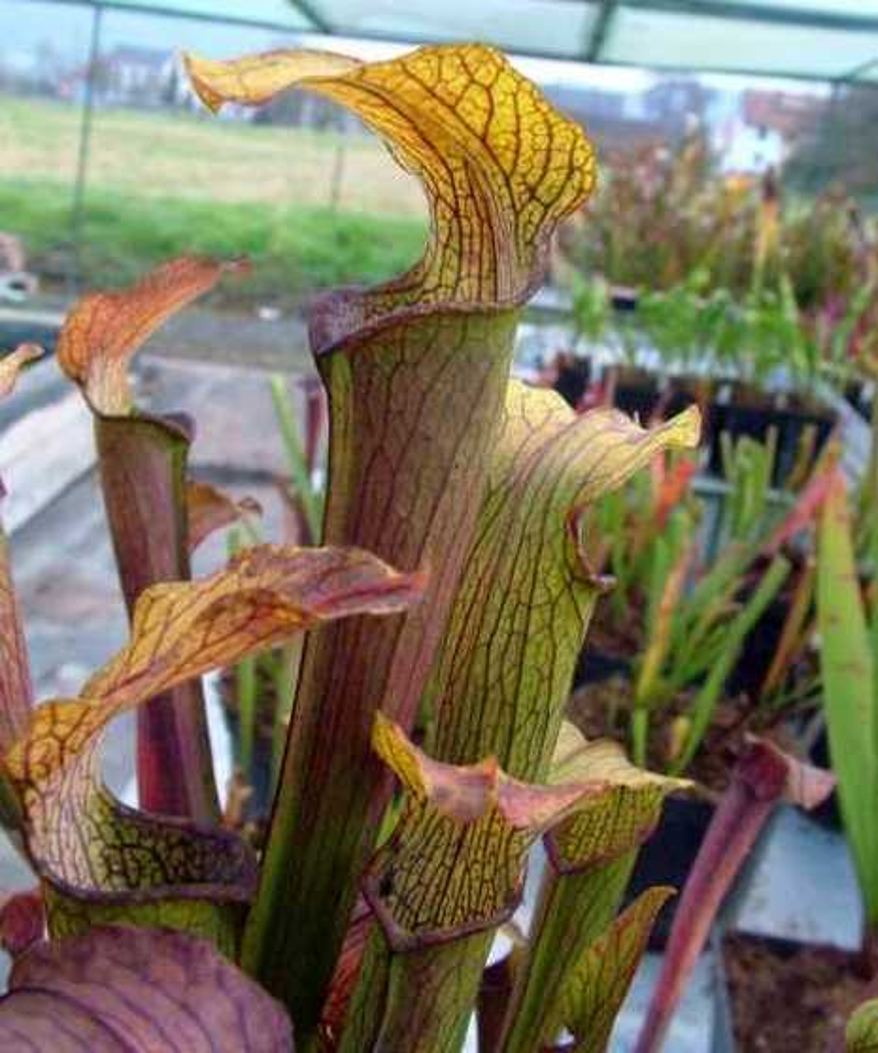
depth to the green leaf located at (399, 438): 65.5 centimetres.
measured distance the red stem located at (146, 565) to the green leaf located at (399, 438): 13.5 centimetres.
